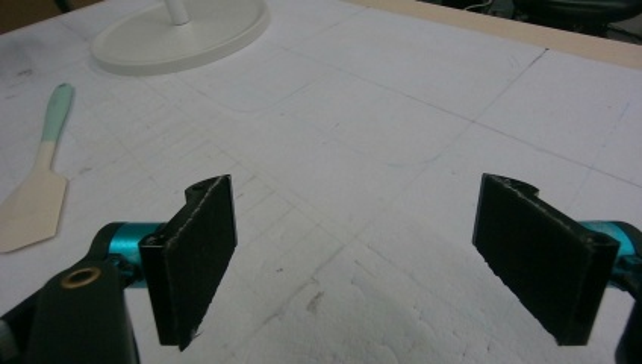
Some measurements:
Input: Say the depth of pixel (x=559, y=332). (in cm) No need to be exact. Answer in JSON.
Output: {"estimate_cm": 7}
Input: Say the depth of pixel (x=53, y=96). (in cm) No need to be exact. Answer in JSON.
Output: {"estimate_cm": 31}
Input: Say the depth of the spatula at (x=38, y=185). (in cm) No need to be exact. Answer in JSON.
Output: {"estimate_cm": 22}
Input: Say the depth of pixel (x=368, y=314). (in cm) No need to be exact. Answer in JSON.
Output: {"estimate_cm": 14}
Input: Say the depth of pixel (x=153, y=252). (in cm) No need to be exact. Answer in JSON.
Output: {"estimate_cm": 6}
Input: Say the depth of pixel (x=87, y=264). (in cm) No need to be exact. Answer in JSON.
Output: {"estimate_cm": 6}
